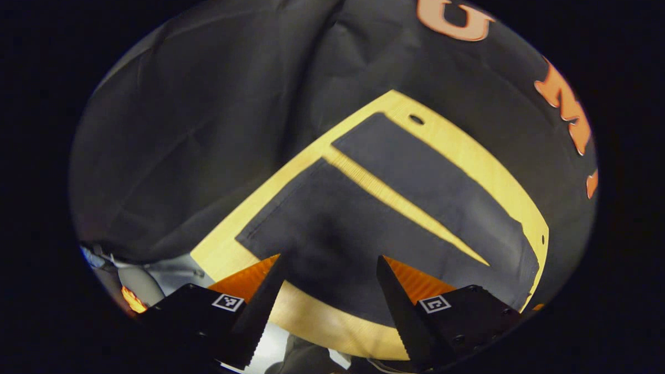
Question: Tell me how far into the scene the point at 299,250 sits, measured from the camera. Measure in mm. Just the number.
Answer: 249

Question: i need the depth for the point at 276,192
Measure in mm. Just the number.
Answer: 289

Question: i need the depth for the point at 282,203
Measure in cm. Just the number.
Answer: 28.3

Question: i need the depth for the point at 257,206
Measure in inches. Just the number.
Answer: 10.8

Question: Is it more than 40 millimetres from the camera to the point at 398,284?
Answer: Yep.

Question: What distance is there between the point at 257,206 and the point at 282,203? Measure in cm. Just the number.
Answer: 4.3

